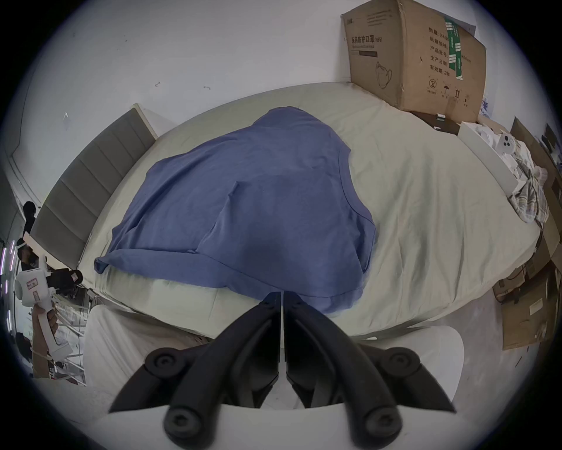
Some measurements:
> The surface at x=217, y=89 and the surface at x=313, y=225: distance? Answer in mm. Digits only.
1158
> the surface at x=313, y=225 further from lens than the surface at x=252, y=141
nope
> Which is the far one, the surface at x=217, y=89 or the surface at x=278, y=225?
surface at x=217, y=89
> I need to know which is nearer the camera, the surface at x=308, y=148 or the surface at x=274, y=247.
surface at x=274, y=247
> the depth at the surface at x=163, y=203? Answer in mm. Digits only.
338
> Tell me how far it is between the surface at x=252, y=141 and the surface at x=274, y=247. Answer in mm. Digits only.
318
> How long would a straight line from the surface at x=163, y=203 to the surface at x=278, y=225 be? Answer in mm. Digits only.
308
